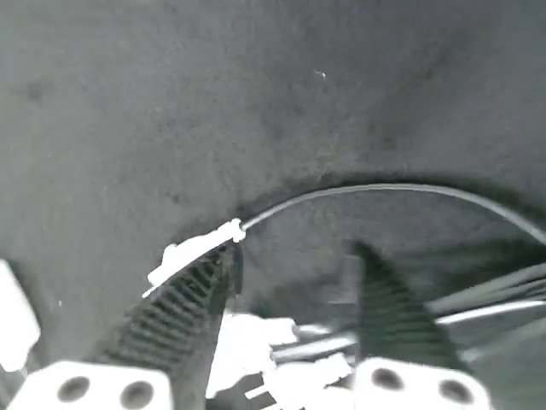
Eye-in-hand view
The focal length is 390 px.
Question: What's the depth of the surface at (13, 284) in this frame? (Unit: inches) No need to be exact.
Answer: ~8 inches

Question: How far does the surface at (293, 328) lie from the point of view of this shot? (Unit: inches) No need to be exact.
Answer: ~7 inches

Question: If I'm looking through this camera, how far away is the surface at (228, 69)? (Unit: inches) No need to be exact.
Answer: ~6 inches

Question: If I'm looking through this camera, how far away is the surface at (293, 57)? (Unit: inches) No need to be exact.
Answer: ~6 inches

Question: Quick check: how far is the surface at (455, 188) from the surface at (228, 69)? (Unit: inches) No need to be exact.
Answer: ~4 inches

